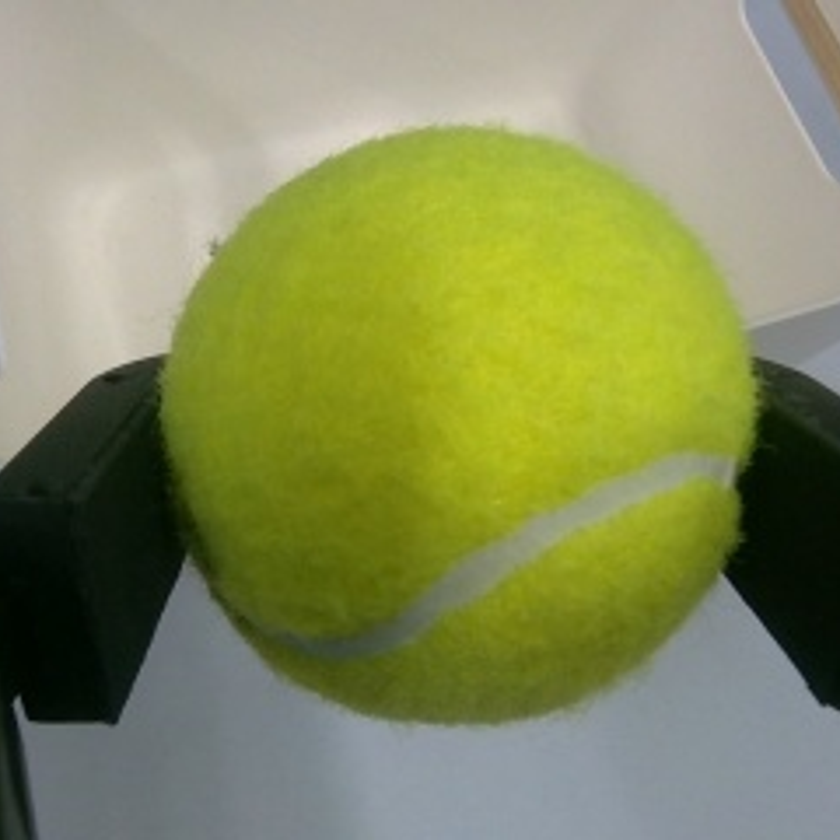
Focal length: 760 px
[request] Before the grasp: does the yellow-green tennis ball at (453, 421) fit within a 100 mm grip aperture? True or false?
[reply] true
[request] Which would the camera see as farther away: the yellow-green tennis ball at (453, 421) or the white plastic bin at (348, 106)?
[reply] The white plastic bin is more distant.
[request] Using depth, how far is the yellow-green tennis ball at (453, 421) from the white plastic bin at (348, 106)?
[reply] roughly 28 cm
